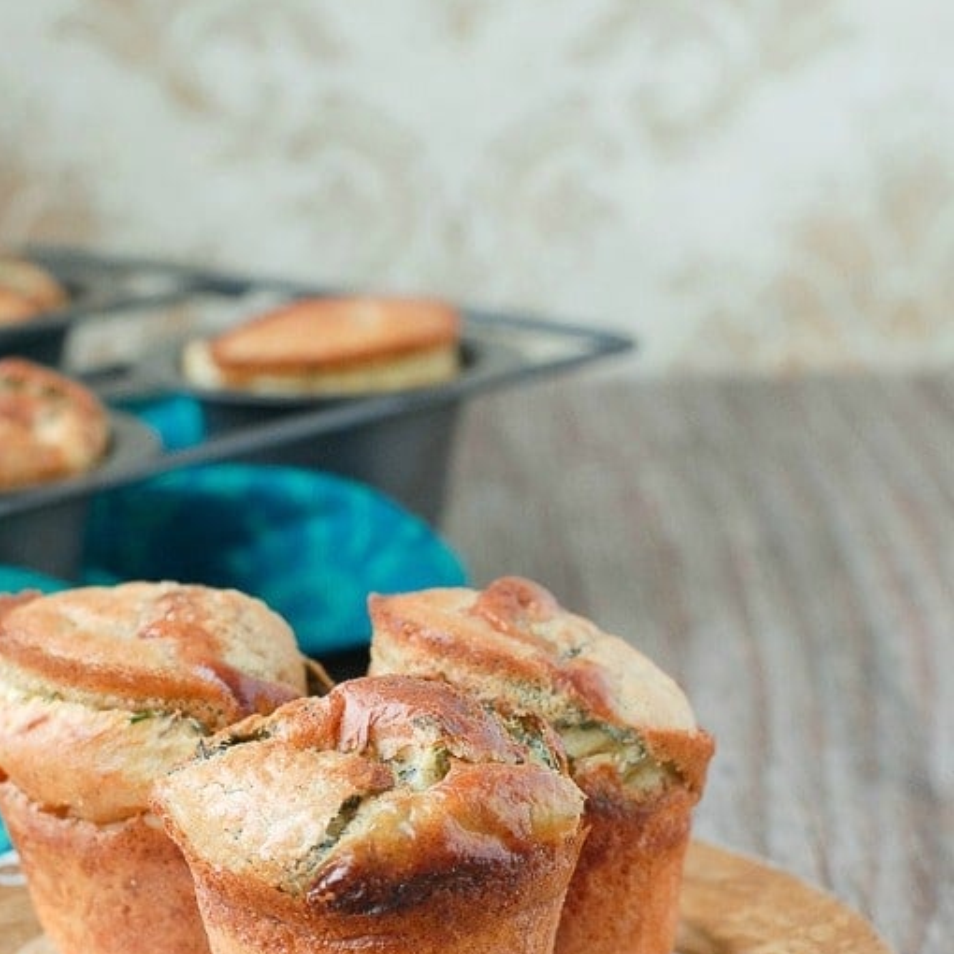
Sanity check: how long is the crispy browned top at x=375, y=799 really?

Looks like 7.8 centimetres.

